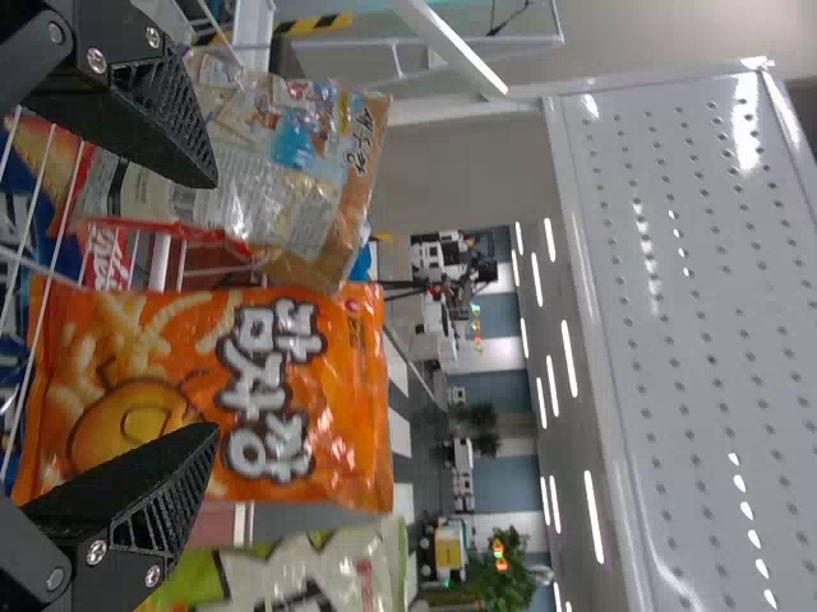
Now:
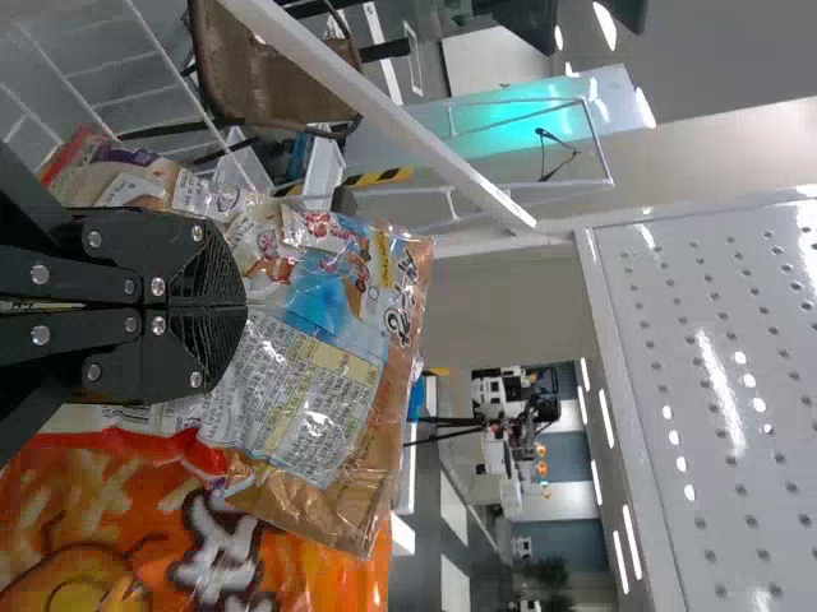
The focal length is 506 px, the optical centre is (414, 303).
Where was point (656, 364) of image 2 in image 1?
[607, 221]
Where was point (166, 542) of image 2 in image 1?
[209, 376]
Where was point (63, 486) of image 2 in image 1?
[105, 333]
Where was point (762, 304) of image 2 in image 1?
[698, 169]
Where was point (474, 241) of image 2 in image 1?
[448, 106]
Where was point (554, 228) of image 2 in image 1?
[522, 95]
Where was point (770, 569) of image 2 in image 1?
[677, 371]
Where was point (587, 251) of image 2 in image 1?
[554, 119]
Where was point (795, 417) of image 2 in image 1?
[711, 262]
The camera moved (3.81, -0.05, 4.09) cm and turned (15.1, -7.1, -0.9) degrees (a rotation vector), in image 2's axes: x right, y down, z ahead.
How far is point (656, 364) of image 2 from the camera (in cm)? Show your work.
Same point in image 1: (607, 221)
Lens distortion: small
With the camera's turn undone = (607, 221) rotated by (-15.1, 7.1, 0.9) degrees = (682, 358)
Shift in x = 682 − 656 = 26 px
Pixels from centre = 682 − 414 = 268 px
Depth = (focal length × move right − pixels from centre × move ahead) ÷ shift = (506 × 3.81 − 268 × 4.09) ÷ 26 = (1927.86 − 1096.12) ÷ 26 = 831.74 ÷ 26 = 32.0 cm
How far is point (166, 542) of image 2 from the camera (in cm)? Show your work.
Same point in image 1: (209, 376)
Lens distortion: small
With the camera's turn undone = (209, 376) rotated by (-15.1, 7.1, 0.9) degrees = (265, 512)
Shift in x = 265 − 166 = 99 px
Pixels from centre = 265 − 414 = -149 px
Depth = (focal length × move right − pixels from centre × move ahead) ÷ shift = (506 × 3.81 − (-149) × 4.09) ÷ 99 = (1927.86 − (-609.41)) ÷ 99 = 2537.27 ÷ 99 = 25.6 cm
